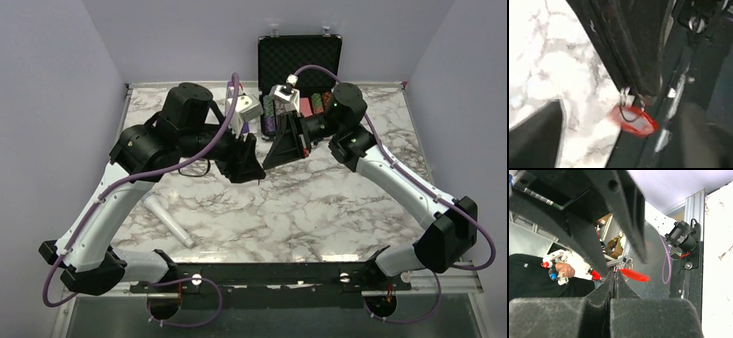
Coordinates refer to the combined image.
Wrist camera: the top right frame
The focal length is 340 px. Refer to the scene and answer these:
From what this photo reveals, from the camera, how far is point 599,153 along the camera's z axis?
1.708ft

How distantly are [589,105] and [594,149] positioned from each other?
68 millimetres

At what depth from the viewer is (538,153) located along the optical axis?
11.2 cm

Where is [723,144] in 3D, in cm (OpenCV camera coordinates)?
(2.9, 1.7, 9.6)

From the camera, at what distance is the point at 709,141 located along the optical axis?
0.324 ft

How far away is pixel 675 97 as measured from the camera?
0.567 metres

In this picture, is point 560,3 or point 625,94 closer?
point 625,94

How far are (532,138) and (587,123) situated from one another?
418 millimetres

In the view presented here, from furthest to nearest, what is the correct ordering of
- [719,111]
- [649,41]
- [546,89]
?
[719,111], [546,89], [649,41]

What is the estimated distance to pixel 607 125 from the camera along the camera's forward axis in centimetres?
52.9

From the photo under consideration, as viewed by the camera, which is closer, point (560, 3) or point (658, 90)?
point (658, 90)

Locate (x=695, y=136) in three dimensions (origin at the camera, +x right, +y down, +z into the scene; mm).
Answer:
(25, 17, 113)

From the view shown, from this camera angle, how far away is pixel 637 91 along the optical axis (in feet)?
0.454

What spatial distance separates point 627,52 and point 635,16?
0.047 feet

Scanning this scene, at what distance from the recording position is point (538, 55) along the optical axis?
0.508 metres

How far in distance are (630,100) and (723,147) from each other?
0.059 meters

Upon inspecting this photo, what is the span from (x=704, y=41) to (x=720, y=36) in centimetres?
3.6

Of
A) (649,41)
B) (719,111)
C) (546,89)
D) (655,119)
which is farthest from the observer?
(719,111)

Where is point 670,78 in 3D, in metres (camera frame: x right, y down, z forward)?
(0.083, -0.009, 0.568)

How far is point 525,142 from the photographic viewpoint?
0.331ft

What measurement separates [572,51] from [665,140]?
0.672ft

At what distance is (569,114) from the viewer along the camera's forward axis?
0.513 metres

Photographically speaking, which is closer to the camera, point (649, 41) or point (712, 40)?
point (649, 41)
